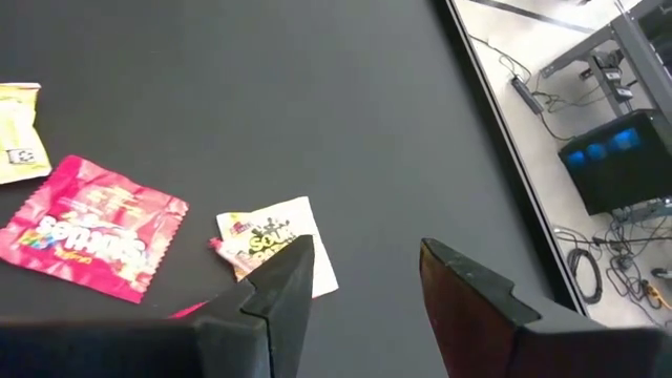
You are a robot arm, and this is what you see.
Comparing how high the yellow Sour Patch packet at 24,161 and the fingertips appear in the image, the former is higher.
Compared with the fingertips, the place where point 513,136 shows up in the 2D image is higher.
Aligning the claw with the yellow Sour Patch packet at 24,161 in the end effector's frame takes 204 mm left and 0 mm up.
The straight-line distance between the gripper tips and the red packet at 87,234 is 198 mm.
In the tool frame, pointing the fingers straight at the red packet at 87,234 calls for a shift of 169 mm left and 45 mm down.
